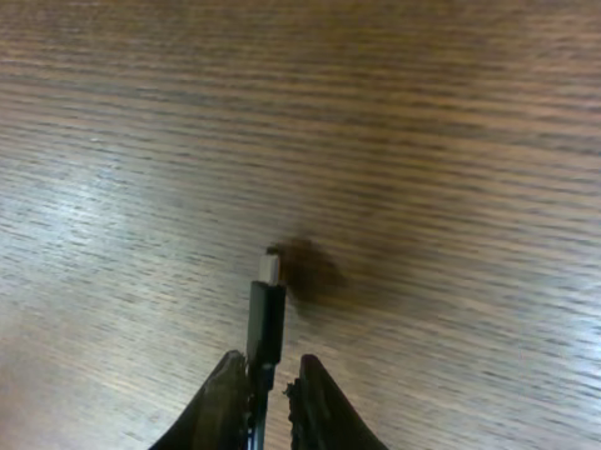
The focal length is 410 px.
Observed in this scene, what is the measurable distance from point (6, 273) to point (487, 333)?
0.157 meters

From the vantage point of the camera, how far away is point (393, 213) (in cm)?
8.8

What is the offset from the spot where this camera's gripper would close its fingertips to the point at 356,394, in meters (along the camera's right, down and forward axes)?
(0.021, 0.010, 0.014)

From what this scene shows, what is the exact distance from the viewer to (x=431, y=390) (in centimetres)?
10.1

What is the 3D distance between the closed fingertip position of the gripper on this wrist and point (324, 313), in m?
0.019

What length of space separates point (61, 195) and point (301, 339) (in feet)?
0.272

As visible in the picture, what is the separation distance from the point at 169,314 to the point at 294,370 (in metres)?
0.041

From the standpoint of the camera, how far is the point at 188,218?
0.346 feet

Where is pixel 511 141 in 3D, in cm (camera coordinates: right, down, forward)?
(3.8, -1.5, 7.6)

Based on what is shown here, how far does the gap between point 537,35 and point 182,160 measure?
0.077m

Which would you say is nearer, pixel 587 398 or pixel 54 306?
pixel 587 398

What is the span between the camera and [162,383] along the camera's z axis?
0.134 m

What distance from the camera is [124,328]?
13.0 cm

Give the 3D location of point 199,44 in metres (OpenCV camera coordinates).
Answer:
(-0.022, -0.040, 0.088)

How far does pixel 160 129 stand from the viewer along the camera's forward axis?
99mm

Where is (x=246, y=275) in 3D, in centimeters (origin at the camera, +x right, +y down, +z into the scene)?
(-1.4, 1.3, 10.6)

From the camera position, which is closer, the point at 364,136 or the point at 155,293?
the point at 364,136

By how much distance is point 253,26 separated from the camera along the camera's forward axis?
8.3 cm

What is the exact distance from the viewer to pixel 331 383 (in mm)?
77

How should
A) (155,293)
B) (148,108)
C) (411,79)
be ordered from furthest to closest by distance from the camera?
1. (155,293)
2. (148,108)
3. (411,79)

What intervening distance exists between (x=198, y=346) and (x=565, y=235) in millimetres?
98

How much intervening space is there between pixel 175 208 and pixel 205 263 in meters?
0.017

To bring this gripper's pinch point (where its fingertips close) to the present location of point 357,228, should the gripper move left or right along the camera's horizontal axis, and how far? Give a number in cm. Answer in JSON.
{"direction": "right", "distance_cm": 1.9}

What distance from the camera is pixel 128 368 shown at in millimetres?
137

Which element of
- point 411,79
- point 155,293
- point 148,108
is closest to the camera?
point 411,79

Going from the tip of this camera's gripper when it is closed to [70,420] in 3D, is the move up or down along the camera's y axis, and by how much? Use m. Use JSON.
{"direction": "down", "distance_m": 0.047}

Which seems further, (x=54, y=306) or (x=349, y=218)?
(x=54, y=306)
